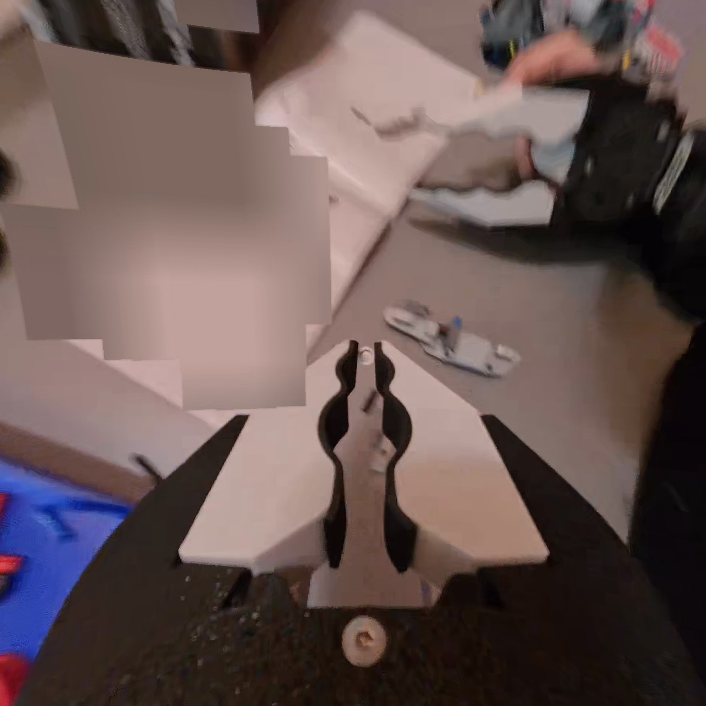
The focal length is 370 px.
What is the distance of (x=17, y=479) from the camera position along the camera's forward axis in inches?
7.87

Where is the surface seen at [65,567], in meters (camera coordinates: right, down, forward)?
(-0.147, 0.112, 0.190)

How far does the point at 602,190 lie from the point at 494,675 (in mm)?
296

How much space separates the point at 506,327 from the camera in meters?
0.283

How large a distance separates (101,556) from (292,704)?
1.67 inches

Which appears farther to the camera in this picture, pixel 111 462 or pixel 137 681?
pixel 111 462

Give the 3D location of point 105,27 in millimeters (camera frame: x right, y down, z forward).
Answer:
(-144, -189, 245)

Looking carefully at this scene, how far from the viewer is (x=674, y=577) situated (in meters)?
0.215

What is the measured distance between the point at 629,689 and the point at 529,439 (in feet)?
0.755

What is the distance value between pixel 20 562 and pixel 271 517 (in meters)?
0.205

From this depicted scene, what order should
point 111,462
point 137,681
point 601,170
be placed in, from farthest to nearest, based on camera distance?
1. point 601,170
2. point 111,462
3. point 137,681

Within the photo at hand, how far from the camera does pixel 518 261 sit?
0.306 meters

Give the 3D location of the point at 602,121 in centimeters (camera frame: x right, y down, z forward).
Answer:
(15.3, -13.8, 23.3)

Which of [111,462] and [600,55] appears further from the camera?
[600,55]

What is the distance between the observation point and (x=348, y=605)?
202 millimetres

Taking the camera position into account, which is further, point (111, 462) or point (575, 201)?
point (575, 201)

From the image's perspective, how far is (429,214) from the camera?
1.018 feet

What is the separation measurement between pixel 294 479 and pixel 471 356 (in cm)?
20.4

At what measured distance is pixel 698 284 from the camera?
0.269 metres

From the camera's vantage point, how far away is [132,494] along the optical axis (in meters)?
0.209

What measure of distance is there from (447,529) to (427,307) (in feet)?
0.745

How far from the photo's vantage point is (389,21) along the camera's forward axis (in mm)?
383

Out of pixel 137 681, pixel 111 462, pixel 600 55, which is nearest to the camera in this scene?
pixel 137 681
